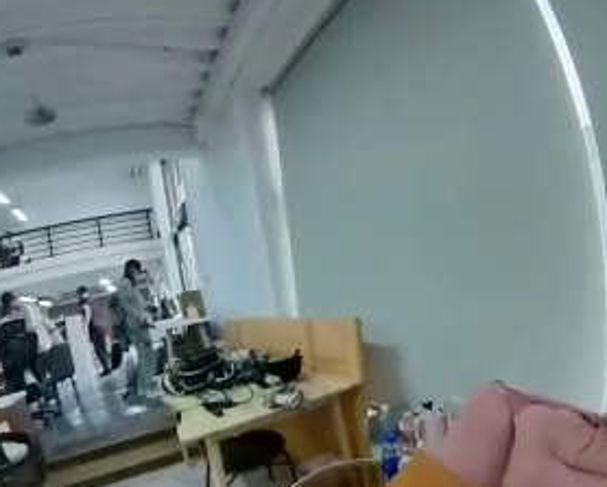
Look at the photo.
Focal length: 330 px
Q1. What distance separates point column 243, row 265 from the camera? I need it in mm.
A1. 2501 millimetres.

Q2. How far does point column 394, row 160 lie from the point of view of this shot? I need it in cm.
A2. 145.0 centimetres.

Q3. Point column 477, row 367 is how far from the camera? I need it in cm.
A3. 109.9 centimetres.

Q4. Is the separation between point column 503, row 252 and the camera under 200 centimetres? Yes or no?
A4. Yes.

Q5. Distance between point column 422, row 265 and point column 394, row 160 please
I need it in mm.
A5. 465 millimetres.

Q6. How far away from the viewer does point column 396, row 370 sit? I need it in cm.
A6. 145.0 centimetres.

